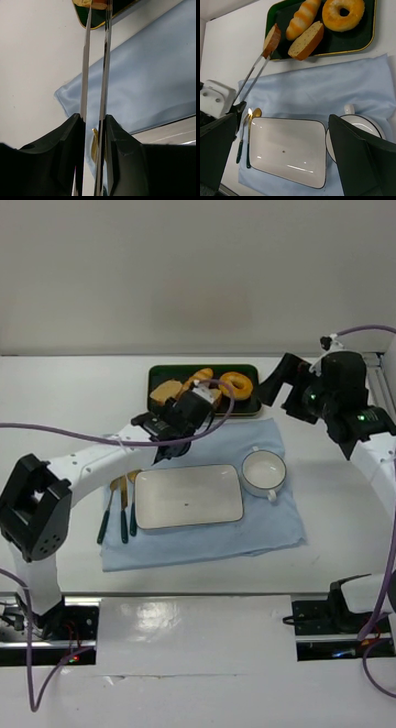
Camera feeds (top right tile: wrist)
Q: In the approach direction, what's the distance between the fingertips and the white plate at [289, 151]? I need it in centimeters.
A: 8.3
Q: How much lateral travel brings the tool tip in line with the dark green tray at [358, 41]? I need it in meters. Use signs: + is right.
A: 0.159
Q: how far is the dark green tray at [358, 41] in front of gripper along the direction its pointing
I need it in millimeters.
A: 241
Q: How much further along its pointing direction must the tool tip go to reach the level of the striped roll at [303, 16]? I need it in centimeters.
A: 33.5
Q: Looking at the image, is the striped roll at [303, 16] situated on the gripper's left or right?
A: right
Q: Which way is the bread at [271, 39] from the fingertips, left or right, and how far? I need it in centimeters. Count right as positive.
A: -3.7
